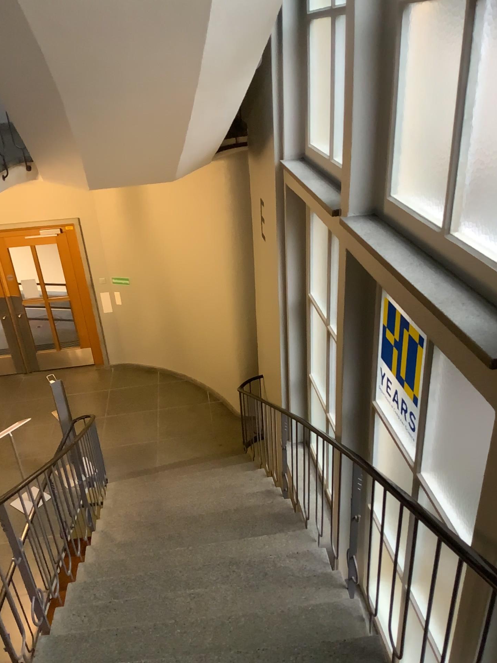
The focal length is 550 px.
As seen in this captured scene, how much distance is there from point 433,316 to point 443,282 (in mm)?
258

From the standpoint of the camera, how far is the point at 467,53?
6.30ft

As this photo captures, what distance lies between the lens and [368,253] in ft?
8.43

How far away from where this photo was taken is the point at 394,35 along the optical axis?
2485mm

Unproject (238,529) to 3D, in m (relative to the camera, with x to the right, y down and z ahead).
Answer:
(-0.08, 1.46, 4.07)

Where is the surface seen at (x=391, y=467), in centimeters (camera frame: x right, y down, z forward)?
(79, 75, 304)

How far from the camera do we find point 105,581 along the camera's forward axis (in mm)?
3356

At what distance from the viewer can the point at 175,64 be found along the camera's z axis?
2.82 m

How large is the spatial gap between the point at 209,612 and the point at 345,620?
27.7 inches

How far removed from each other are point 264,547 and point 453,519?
1610 millimetres

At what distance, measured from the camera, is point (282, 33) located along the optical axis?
160 inches

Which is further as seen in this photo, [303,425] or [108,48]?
[303,425]

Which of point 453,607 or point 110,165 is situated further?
point 110,165

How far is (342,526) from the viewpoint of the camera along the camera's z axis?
3169 mm

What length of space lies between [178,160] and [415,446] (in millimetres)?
2973

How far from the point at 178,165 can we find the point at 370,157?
7.24ft

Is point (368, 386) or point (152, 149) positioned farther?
point (152, 149)

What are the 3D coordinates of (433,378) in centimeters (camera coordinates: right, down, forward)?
(84, 21, 249)

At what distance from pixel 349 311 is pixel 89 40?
1960 millimetres

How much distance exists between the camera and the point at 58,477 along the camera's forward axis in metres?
3.48

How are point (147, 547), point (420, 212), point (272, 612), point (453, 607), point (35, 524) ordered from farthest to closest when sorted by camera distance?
point (147, 547), point (35, 524), point (272, 612), point (420, 212), point (453, 607)

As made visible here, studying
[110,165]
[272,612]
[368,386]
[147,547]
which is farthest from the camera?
[110,165]

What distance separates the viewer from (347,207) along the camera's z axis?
292 cm
